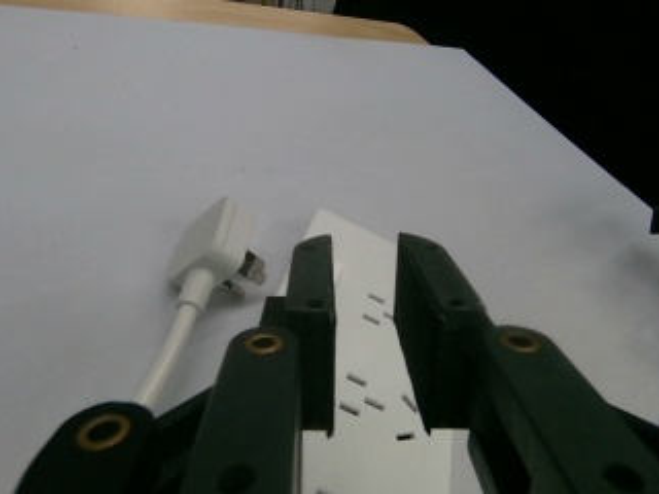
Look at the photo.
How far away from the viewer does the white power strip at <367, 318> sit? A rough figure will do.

Around 19 cm.

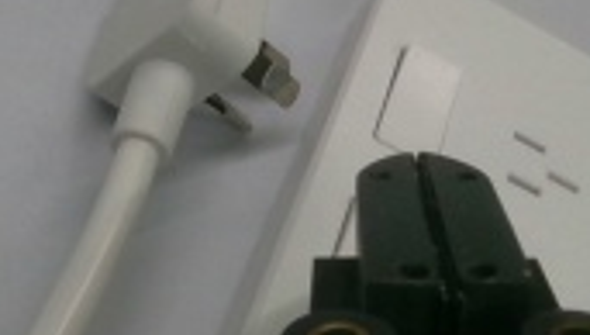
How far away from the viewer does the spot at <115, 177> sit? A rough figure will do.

Around 12 cm.

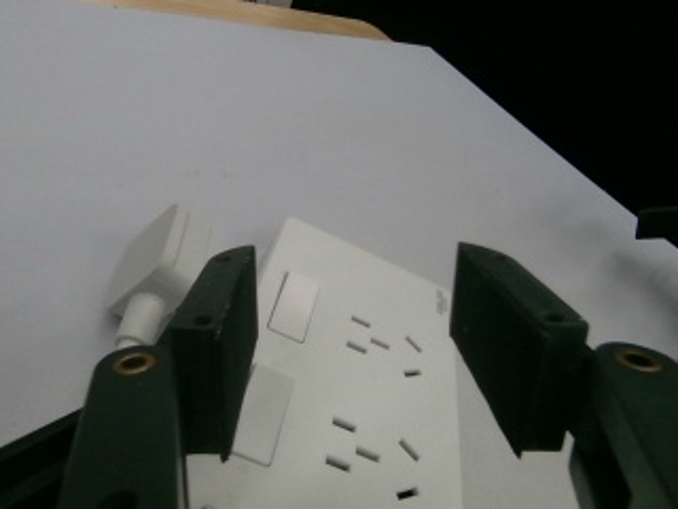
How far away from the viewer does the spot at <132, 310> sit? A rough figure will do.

Around 14 cm.

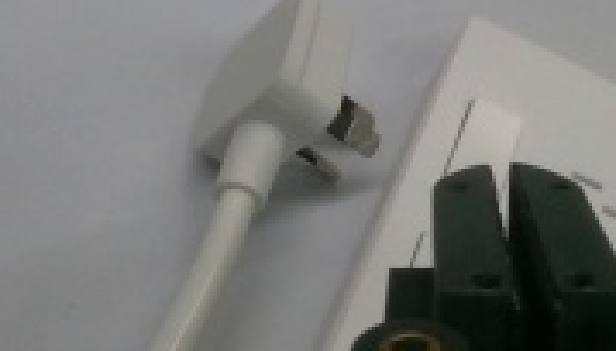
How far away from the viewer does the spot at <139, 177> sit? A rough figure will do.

Around 17 cm.

